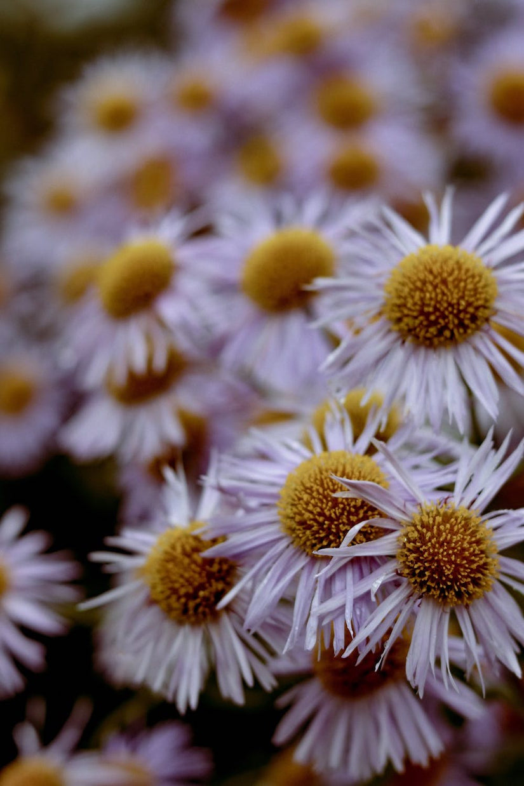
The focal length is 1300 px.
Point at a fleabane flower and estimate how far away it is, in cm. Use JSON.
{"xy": [307, 514], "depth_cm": 15.7}
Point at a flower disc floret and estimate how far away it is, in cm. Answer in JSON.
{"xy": [439, 296], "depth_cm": 17.3}
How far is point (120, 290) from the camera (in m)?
0.218
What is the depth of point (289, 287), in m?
0.204
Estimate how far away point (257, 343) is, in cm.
20.4
